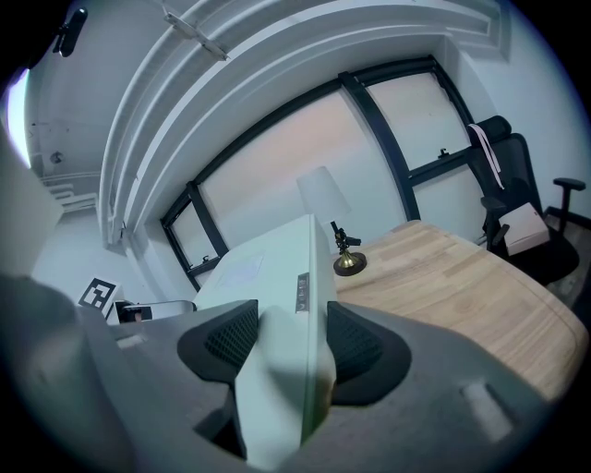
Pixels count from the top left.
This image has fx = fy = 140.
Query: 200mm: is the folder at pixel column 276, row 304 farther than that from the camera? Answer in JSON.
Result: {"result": false}
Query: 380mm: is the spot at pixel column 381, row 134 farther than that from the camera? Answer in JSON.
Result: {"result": true}
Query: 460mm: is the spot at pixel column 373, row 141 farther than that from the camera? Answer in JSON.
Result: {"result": true}
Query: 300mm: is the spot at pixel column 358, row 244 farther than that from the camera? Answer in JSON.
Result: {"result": true}
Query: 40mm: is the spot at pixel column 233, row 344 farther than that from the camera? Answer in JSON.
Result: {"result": true}
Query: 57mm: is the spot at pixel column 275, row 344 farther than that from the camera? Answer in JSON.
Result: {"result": true}
